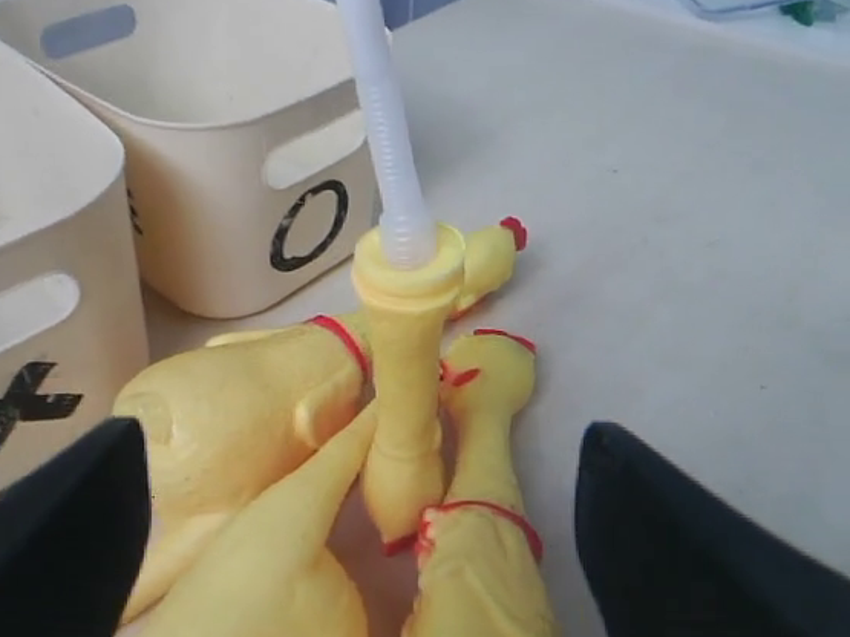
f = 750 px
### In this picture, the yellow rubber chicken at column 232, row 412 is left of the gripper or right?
Left, judging by the image.

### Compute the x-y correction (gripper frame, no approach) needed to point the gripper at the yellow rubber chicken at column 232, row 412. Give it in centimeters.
Move the gripper 5.5 cm left and 9.8 cm down.

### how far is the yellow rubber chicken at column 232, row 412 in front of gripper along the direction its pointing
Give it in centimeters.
Estimated 17.9 cm.

